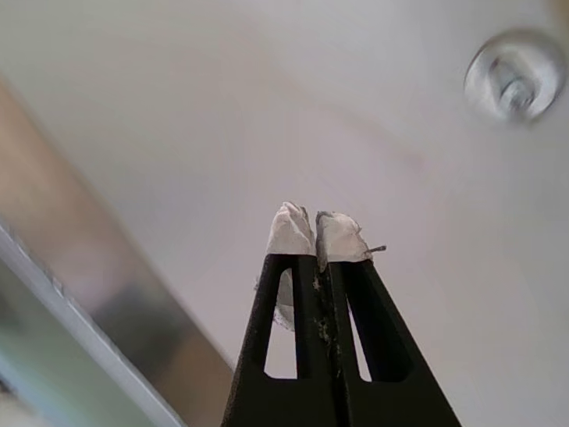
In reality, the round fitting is 5.7 centimeters wide.
